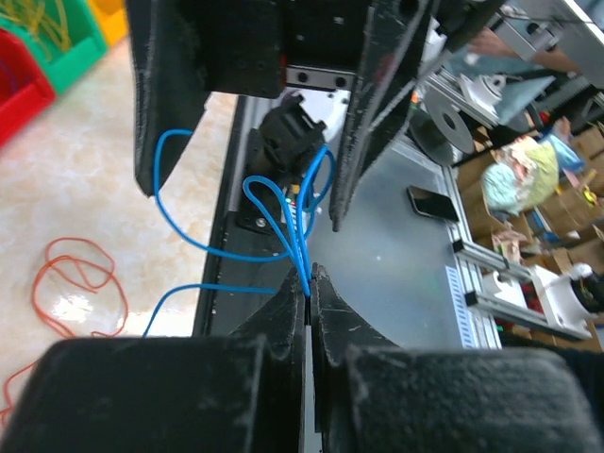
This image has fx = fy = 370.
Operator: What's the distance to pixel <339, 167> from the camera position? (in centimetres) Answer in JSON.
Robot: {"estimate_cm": 13.4}
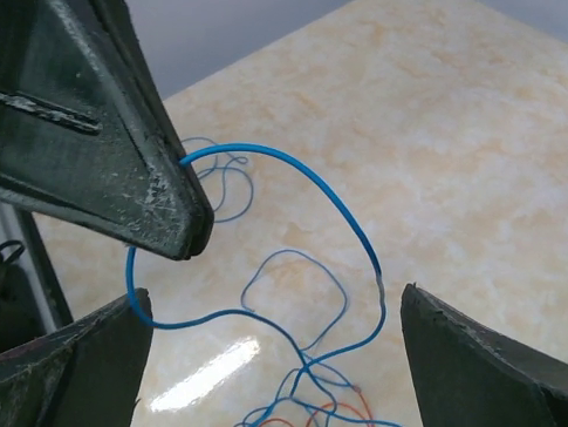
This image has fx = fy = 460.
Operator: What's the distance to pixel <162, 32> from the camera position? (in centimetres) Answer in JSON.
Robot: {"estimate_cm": 67.5}
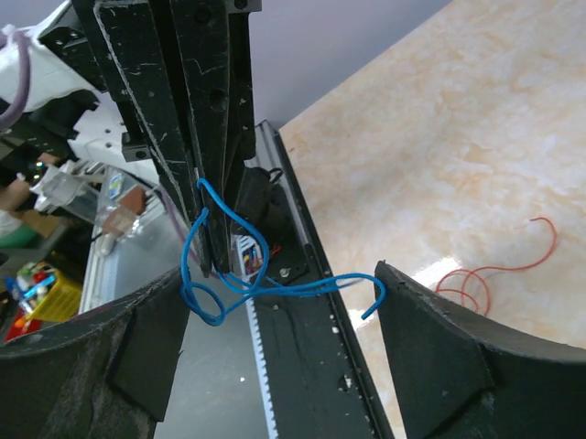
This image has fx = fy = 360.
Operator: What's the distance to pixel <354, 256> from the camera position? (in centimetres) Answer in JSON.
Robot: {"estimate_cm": 49.4}
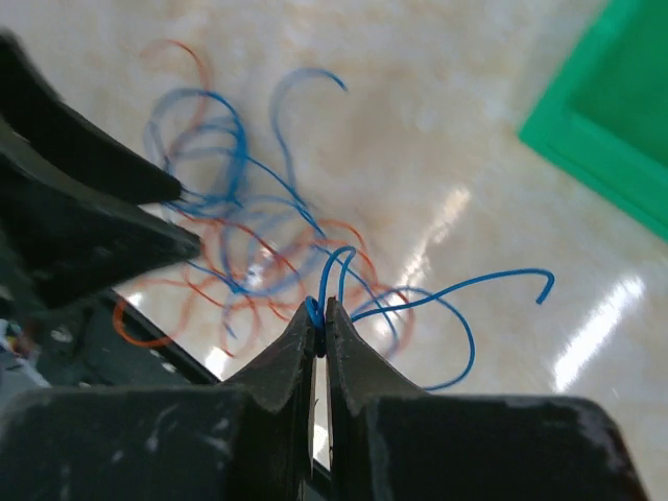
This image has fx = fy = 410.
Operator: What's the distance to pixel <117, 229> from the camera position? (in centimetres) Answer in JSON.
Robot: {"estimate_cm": 18.9}
